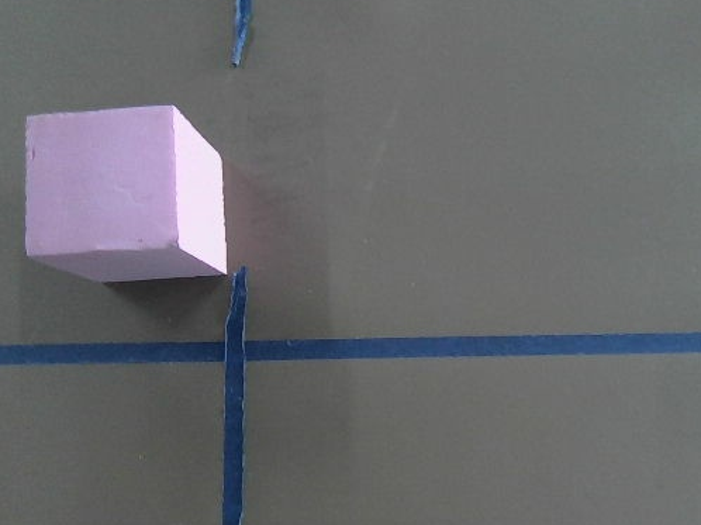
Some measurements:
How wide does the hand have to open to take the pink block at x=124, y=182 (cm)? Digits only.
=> 7.6
